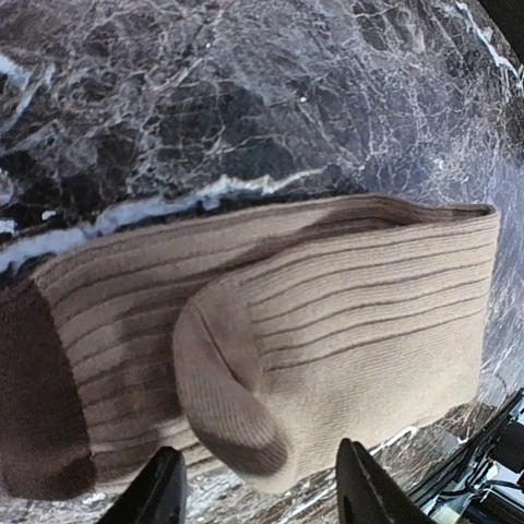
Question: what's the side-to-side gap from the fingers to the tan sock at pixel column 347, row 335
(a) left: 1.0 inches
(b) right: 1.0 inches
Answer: (b)

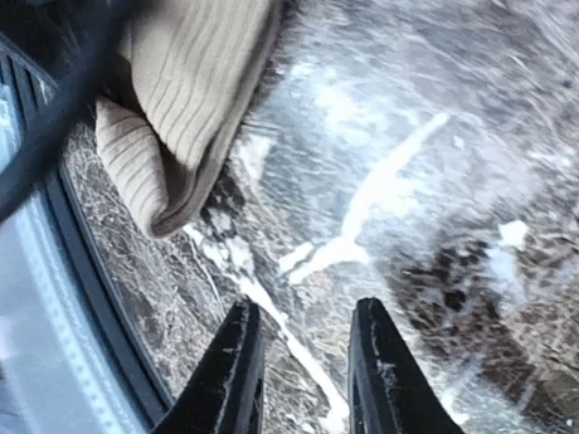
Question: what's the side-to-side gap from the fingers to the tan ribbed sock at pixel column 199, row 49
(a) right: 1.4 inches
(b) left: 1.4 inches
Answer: (b)

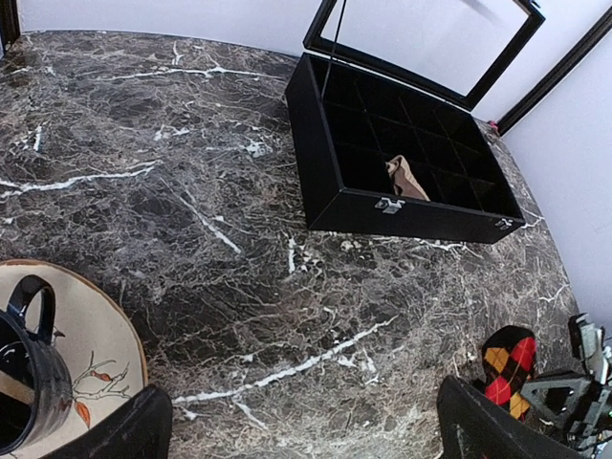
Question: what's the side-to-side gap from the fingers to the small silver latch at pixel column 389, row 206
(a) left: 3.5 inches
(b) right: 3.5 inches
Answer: (b)

